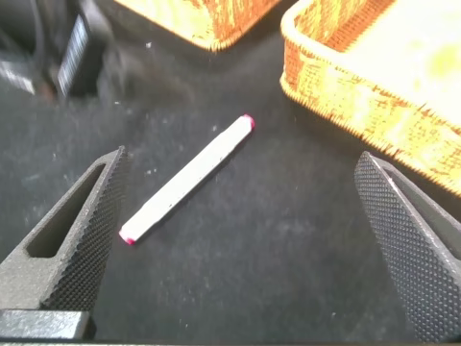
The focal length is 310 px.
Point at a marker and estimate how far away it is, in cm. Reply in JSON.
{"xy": [211, 157], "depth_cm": 27.0}
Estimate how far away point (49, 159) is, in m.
0.31
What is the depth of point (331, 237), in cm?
23.2
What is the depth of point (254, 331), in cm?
21.2
